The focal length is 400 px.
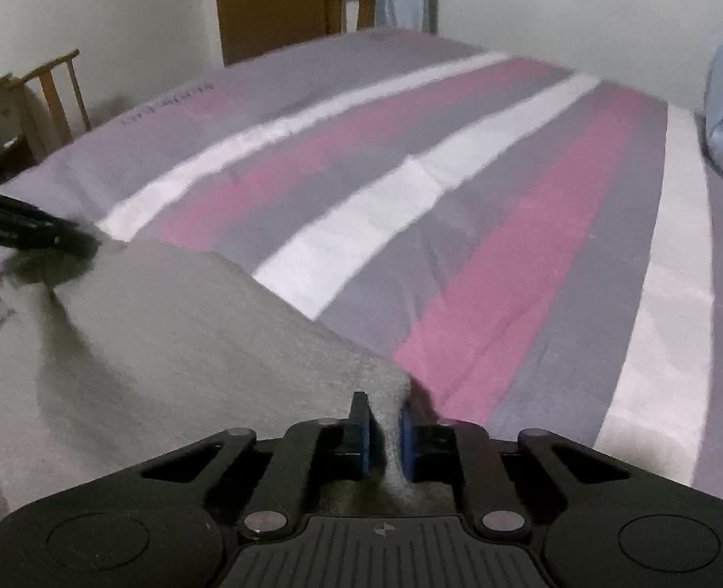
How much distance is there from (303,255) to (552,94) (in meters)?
0.474

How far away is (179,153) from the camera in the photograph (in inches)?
14.37

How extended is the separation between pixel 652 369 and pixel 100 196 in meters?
0.438

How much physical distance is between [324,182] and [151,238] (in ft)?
0.432

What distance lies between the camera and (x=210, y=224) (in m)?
0.261

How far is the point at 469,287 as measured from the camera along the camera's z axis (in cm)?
19.9

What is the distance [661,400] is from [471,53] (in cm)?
75.9

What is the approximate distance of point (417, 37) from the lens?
2.575 ft

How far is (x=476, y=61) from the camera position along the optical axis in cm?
63.1

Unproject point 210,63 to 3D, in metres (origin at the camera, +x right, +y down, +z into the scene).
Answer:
(-0.833, -1.252, 1.849)

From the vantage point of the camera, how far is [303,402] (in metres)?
0.141

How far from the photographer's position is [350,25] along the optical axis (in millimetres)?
1329

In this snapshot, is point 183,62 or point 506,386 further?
point 183,62

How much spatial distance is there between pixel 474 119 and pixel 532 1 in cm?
99.1

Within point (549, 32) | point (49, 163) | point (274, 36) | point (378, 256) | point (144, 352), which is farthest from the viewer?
point (274, 36)

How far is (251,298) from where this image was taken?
0.178 meters

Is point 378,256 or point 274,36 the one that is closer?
point 378,256

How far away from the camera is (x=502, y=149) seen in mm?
324

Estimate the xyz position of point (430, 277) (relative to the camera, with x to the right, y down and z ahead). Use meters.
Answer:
(0.035, -0.008, 0.205)

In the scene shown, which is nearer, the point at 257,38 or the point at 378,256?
the point at 378,256

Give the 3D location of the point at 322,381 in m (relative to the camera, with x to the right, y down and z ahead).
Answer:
(-0.014, 0.032, 0.146)

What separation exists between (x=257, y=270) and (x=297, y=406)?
102 mm

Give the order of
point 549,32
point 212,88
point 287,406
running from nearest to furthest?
point 287,406 < point 212,88 < point 549,32
